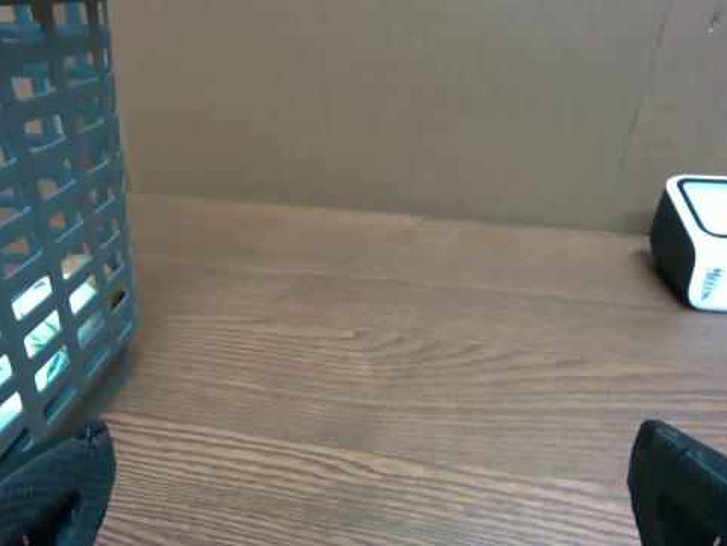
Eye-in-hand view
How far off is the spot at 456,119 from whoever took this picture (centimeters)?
Maybe 57.1 centimeters.
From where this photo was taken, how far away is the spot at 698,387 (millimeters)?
Roughly 354 millimeters from the viewpoint.
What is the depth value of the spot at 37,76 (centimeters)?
Approximately 22.1 centimeters.
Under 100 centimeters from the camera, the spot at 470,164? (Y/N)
Y.
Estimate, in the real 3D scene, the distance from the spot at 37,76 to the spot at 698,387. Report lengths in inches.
The distance is about 17.6 inches.
